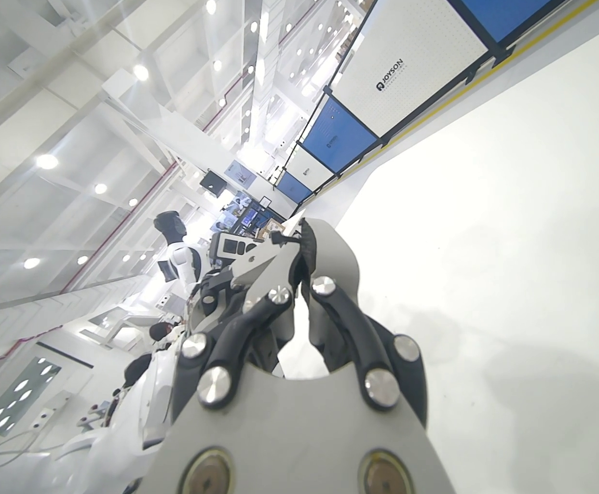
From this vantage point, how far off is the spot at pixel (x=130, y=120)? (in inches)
roughly 186.9in
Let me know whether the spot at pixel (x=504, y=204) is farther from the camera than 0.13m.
yes
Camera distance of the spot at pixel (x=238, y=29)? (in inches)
roughly 221.5in
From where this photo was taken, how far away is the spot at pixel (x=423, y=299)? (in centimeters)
roughly 24.4cm
